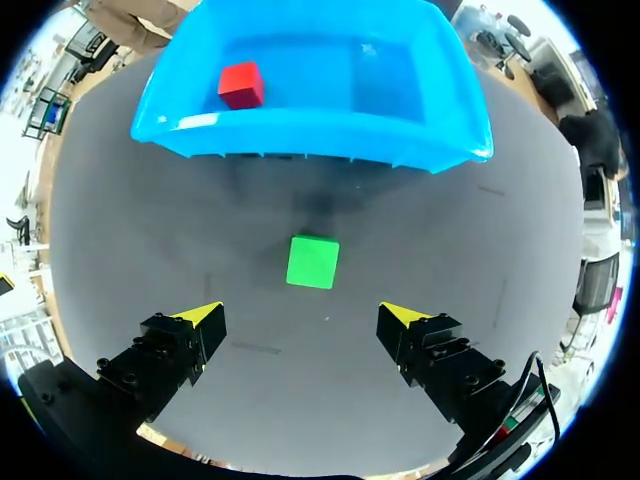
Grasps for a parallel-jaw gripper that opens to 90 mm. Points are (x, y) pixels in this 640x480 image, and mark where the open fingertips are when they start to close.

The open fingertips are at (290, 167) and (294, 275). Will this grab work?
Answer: No

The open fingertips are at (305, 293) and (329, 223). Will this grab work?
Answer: Yes

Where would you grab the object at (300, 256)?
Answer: [[277, 252], [348, 264]]

